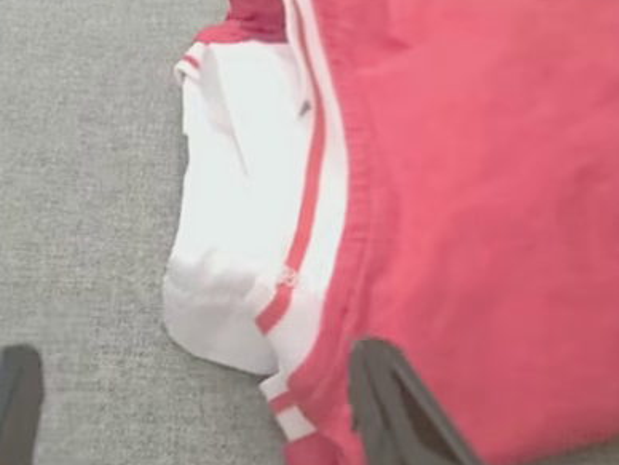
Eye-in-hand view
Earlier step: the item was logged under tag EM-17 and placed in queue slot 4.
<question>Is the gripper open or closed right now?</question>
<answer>The gripper is open, with its two fingers spread apart.</answer>
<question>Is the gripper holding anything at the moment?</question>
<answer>Nothing gripped; one finger overlaps the cloth in view.</answer>
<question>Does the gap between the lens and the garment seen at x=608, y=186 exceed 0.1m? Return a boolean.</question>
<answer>True</answer>
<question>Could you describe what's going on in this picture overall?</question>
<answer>A piece of red and white clothing with striped trim lies on a grey, woven-looking surface. The red fabric fills much of the right side, with white fabric showing to its left. Two blurry grey gripper fingers reach in from the bottom of the view.</answer>
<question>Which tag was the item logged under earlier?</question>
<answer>It was logged under tag EM-17.</answer>
